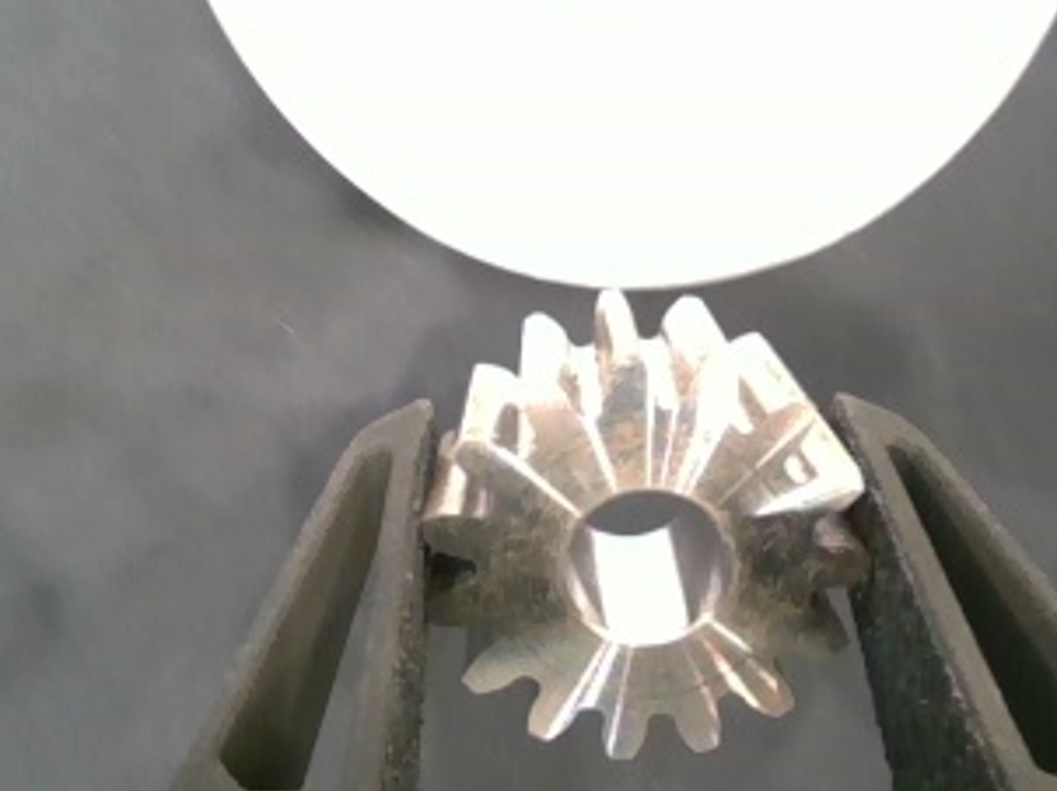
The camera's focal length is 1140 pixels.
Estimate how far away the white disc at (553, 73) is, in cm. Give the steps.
Physical span ≈ 11.9 cm
Opposite edges: (253, 73), (1020, 73)
Span in pixels = 1020 - 253 = 767 px
Depth = focal length * physical span / span in pixels = 1140 * 11.9 / 767 = 17.7 cm
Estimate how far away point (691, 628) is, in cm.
10.8
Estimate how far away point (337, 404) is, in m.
0.202
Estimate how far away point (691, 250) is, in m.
0.185
